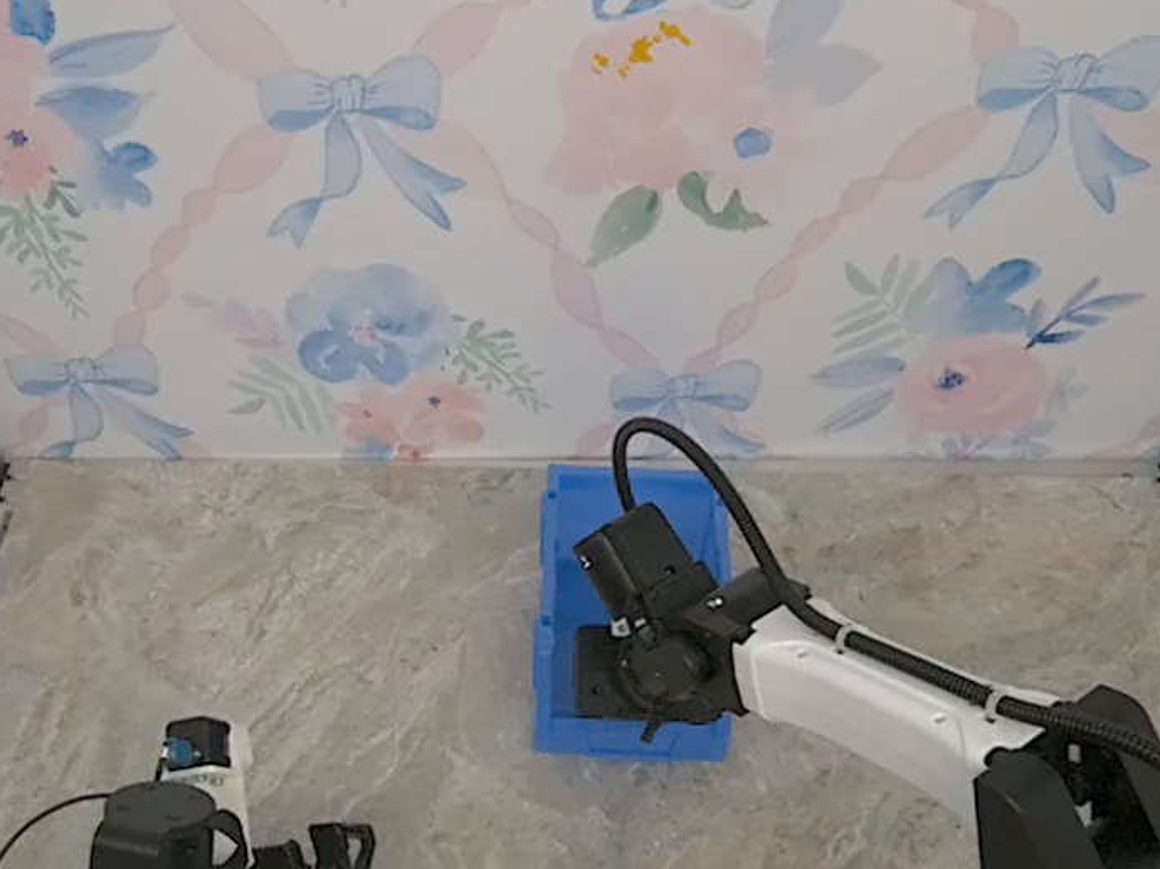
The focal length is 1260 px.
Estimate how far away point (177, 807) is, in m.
0.66
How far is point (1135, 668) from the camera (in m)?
1.08
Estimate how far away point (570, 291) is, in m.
1.11
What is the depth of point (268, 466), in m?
1.23
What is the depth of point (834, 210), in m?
1.05
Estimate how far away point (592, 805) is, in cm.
99.6
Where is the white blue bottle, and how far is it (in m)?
(200, 750), 0.742 m
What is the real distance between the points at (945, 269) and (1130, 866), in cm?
66.5
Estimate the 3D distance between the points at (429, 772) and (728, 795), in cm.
24.1
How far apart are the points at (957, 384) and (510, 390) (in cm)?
42.4
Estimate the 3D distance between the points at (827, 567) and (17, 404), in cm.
78.2
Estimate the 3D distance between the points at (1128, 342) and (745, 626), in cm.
65.7
